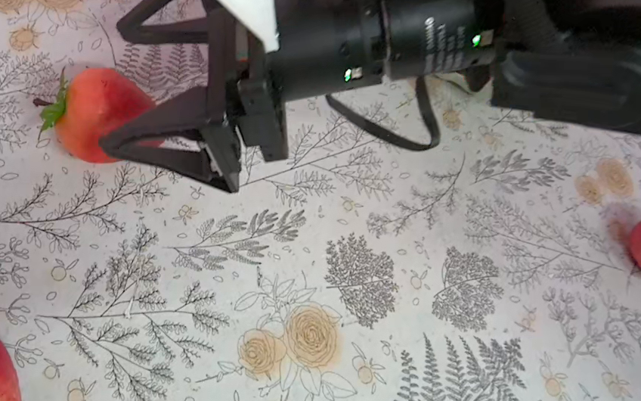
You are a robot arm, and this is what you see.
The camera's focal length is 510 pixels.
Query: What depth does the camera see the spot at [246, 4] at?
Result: roughly 8.6 inches
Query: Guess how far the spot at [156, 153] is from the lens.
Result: roughly 10.1 inches
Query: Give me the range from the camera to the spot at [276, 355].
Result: roughly 13.8 inches
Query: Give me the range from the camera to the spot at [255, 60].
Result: roughly 9.1 inches
